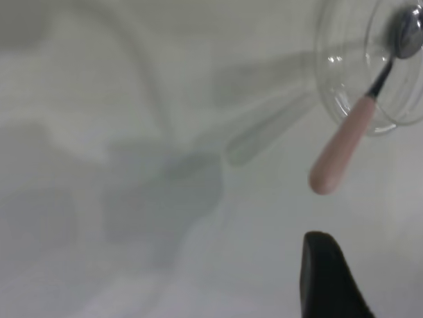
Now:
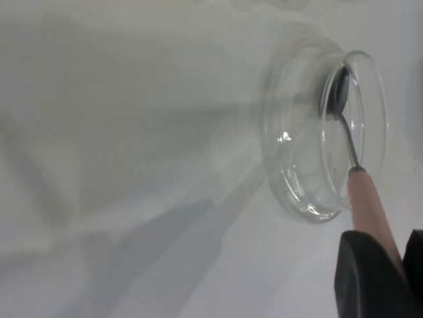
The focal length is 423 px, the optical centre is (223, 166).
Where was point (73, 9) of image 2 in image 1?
out of view
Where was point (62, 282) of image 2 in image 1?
[164, 142]
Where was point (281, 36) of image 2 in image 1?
out of view
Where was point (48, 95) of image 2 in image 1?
[156, 12]
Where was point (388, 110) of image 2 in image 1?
out of view
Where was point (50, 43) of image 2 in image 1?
out of view
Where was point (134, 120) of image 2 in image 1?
[216, 32]
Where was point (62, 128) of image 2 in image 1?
[165, 36]
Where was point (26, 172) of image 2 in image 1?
[142, 65]
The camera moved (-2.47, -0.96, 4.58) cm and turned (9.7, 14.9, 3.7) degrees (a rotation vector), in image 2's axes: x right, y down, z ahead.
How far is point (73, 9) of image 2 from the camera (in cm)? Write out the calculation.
In image 1: out of view, so can't triangulate
Depth ≈ 11.7 cm
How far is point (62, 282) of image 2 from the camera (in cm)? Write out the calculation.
In image 1: (164, 142)
Lens distortion: small
Without the rotation = (164, 142) rotated by (-9.7, -14.9, -3.7) degrees = (45, 223)
Parallax in y = 223 - 282 = -59 px
Pixels from centre = 223 - 166 = 57 px
Depth = (focal length × move down - pixels from centre × move ahead) / parallax = (423 × (-0.96) - 57 × 4.58) / (-59) = (-406.08 - 261.06) / (-59) = -667.14 / (-59) = 11.3 cm
